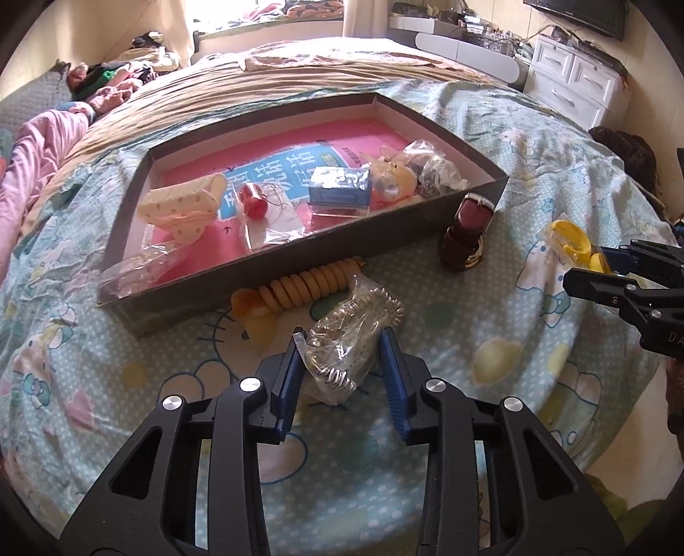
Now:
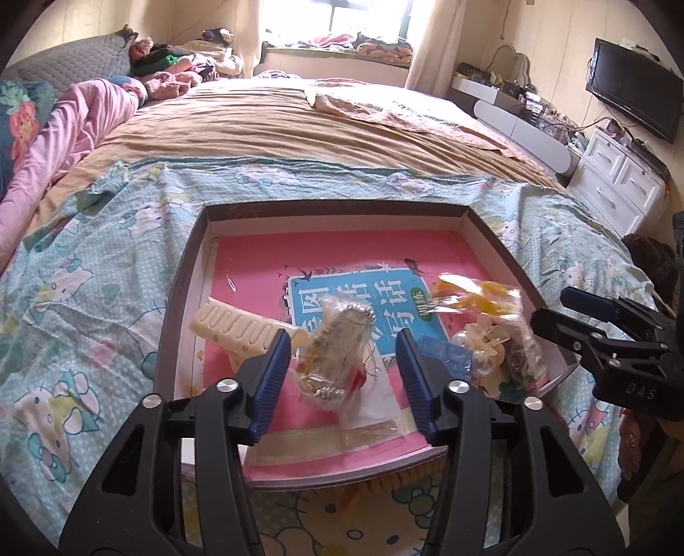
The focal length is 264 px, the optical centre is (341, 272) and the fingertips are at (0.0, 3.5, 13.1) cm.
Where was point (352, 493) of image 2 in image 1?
[254, 301]
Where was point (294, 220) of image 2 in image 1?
[220, 138]
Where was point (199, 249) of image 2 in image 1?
[147, 178]
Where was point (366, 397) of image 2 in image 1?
[272, 223]
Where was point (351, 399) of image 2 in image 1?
[256, 224]
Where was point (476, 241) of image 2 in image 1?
[391, 118]
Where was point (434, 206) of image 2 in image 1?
[343, 97]
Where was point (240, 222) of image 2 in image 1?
[177, 153]
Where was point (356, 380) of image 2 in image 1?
[257, 205]
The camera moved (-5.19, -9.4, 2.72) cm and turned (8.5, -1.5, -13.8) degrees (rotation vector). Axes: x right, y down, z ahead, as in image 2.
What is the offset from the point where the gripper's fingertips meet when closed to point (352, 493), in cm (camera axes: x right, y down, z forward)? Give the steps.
Same point in image 1: (254, 301)
Lens distortion: too large to triangulate
Depth by eye ≈ 10.7 cm
Right of the camera ≈ 0.6 cm
Down from the camera ≈ 12.1 cm
From the fingertips = (right, down, depth) - fingertips = (0.6, 12.1, 10.7) - (0.0, 3.5, 13.1) = (0.6, 8.6, -2.4) cm
Between the fingers? no
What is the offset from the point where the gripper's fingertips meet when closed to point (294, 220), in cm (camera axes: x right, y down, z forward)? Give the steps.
Same point in image 1: (220, 138)
Lens distortion: too large to triangulate
Depth by eye ≈ 25.5 cm
Right of the camera ≈ -4.6 cm
Down from the camera ≈ -5.2 cm
From the fingertips = (right, down, depth) - fingertips = (-4.6, -5.2, 25.5) - (0.0, 3.5, 13.1) = (-4.6, -8.7, 12.4) cm
Between the fingers? no
